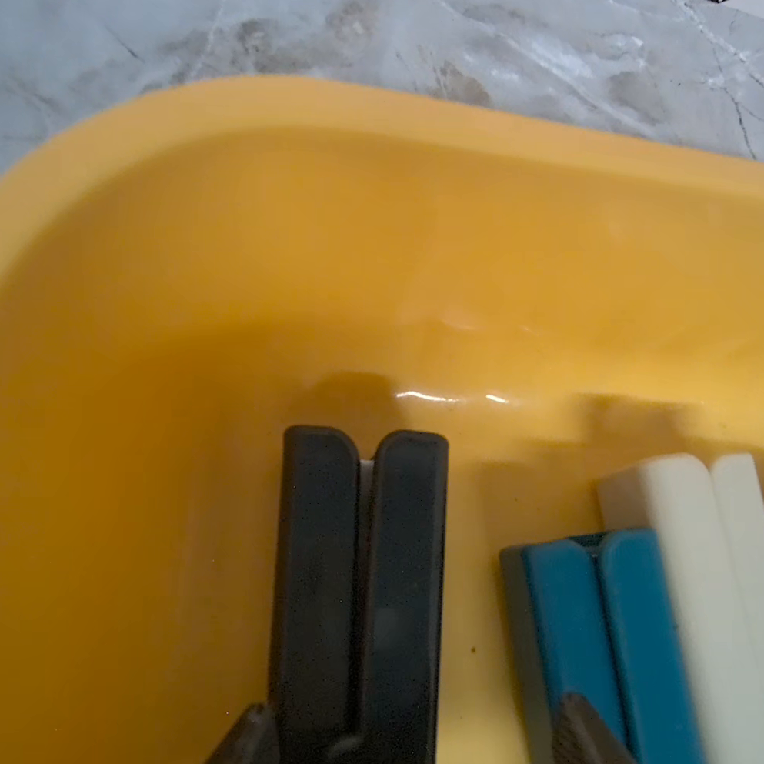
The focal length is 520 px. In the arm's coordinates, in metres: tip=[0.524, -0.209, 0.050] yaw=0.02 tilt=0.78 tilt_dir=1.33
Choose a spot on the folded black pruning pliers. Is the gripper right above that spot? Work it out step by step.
Folded black pruning pliers: at (358, 595)
Where the gripper would land: (405, 729)
Offset right in the picture ≈ -0.010 m
Offset up in the picture ≈ 0.022 m
Picture right, in the arm's axes = (cos(yaw), sin(yaw)) = (cos(0.02), sin(0.02)) = (1.000, 0.020)
Picture up, in the arm's axes = (-sin(yaw), cos(yaw)) = (-0.020, 1.000)
Move = offset right * picture right + offset up * picture up = -0.010 * (1.000, 0.020) + 0.022 * (-0.020, 1.000) = (-0.010, 0.022) m
Target = tip + move = (0.524, -0.209) + (-0.010, 0.022) = (0.514, -0.187) m
Length of the move = sqrt((-0.010)^2 + 0.022^2) = 0.024 m
Lined up (within 0.02 m)? 0.024 >= 0.02, so no
